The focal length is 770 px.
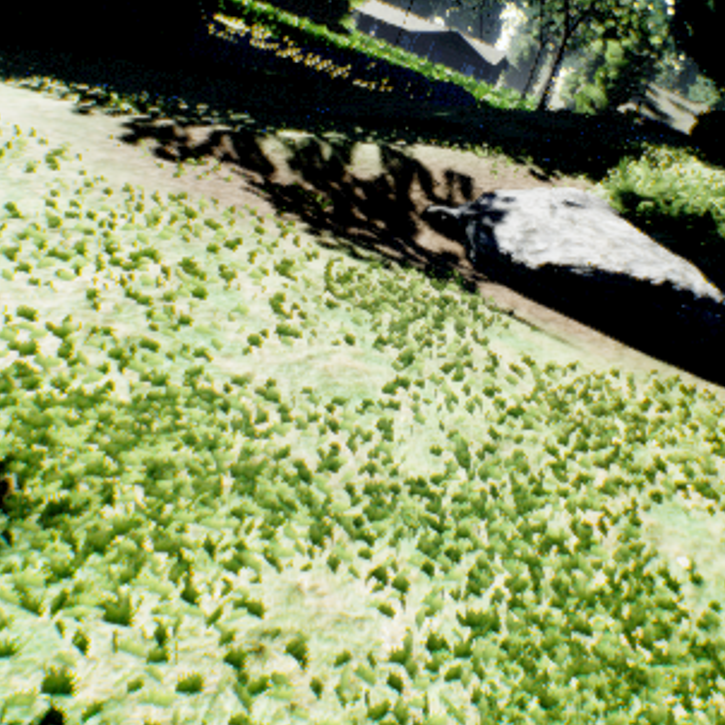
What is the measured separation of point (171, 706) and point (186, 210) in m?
5.81

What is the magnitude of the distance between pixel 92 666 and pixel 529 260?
7957 mm

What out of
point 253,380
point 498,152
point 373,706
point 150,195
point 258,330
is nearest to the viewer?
point 373,706

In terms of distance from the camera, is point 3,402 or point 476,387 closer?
point 3,402

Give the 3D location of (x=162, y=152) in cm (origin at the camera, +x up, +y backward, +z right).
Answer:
(277, -990, -256)

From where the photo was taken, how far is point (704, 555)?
5.52 meters

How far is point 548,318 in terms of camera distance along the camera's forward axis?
9.45 meters

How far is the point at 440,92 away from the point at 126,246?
29296 mm

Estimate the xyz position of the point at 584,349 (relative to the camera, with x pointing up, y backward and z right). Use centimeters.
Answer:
(20, -881, 259)

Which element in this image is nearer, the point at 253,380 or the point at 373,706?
the point at 373,706

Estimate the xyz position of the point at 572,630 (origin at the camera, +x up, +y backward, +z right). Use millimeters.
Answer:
(-1358, -4333, 1135)

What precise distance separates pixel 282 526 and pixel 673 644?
7.23 feet

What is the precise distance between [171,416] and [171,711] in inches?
73.9

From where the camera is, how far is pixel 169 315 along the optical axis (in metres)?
5.89

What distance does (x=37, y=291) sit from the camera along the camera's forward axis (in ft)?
18.4

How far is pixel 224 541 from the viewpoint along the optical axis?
4033mm

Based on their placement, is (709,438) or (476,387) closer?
(476,387)

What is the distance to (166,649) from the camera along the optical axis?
10.8 ft

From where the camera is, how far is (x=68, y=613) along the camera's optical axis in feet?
10.9

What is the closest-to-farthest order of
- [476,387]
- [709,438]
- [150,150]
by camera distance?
[476,387]
[709,438]
[150,150]

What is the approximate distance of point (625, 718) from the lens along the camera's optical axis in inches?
150

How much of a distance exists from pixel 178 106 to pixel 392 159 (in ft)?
12.6

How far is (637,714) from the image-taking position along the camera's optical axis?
389 centimetres
